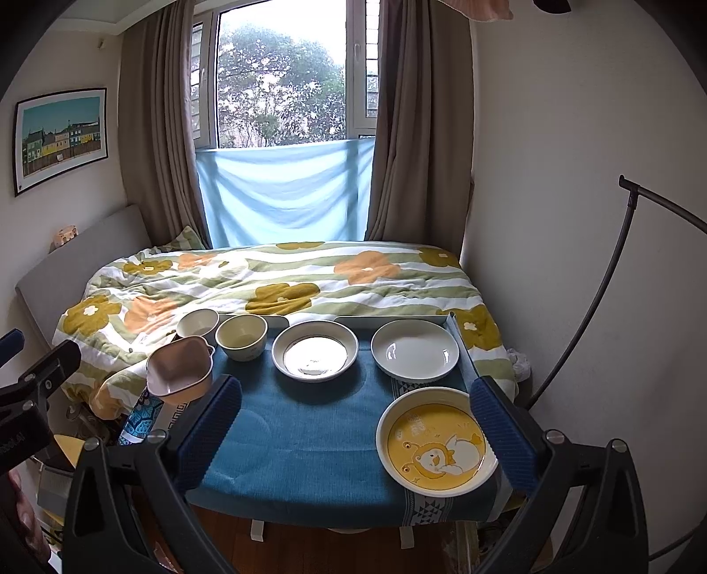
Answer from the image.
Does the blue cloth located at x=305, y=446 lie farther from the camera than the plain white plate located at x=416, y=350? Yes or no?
no
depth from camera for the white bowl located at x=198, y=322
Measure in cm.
Depth: 55.9 centimetres.
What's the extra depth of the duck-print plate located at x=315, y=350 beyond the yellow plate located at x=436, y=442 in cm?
Just about 17.9 centimetres.
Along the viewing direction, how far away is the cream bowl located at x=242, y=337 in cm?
Roughly 51.2 centimetres from the viewpoint.
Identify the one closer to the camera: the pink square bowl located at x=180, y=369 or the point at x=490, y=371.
Should be the pink square bowl located at x=180, y=369.
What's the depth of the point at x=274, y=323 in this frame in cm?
55.2 centimetres.
